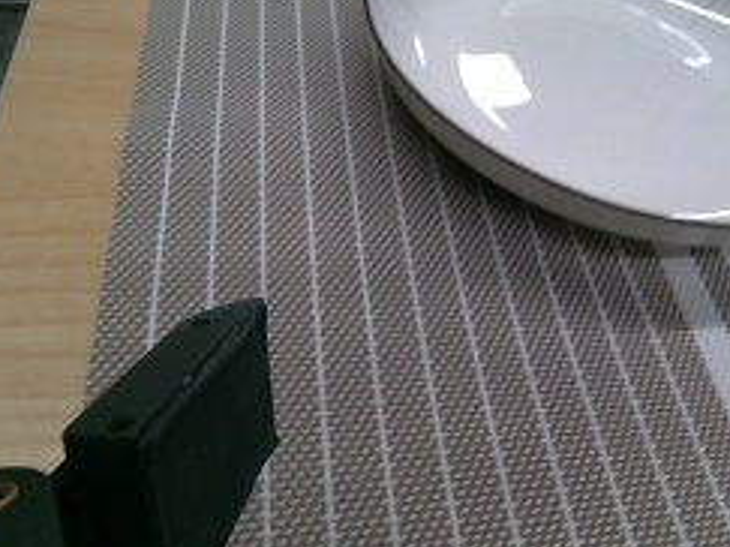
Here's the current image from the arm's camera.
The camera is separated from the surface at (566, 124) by 21.7 centimetres.
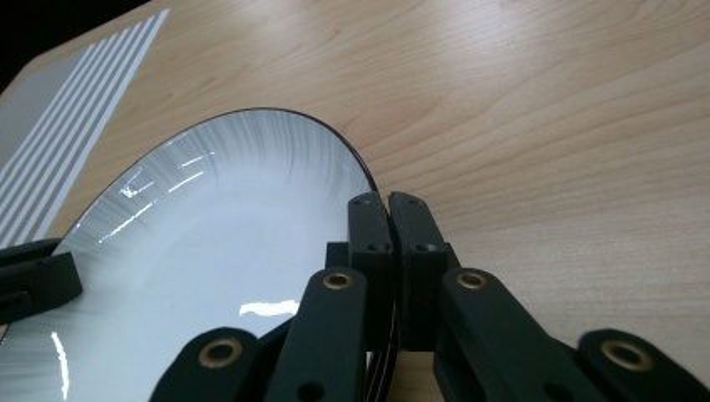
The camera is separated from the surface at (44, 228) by 29.0 centimetres.
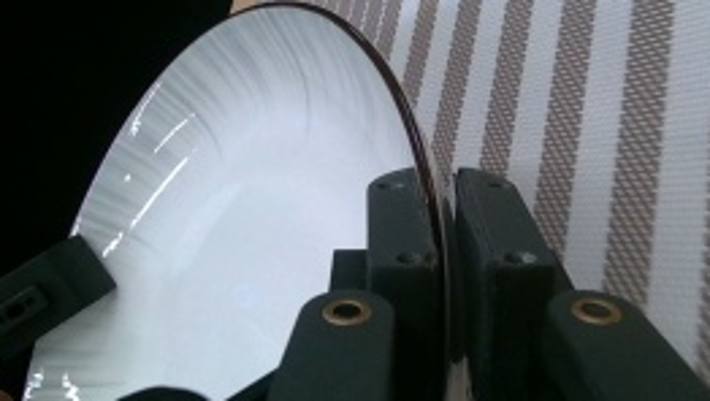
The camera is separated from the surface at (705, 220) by 12.2 centimetres.
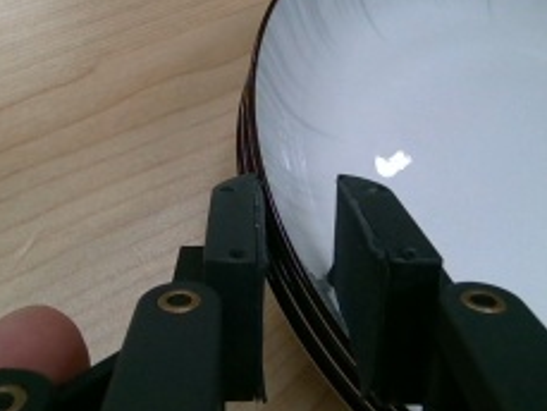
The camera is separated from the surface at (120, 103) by 16.1 centimetres.
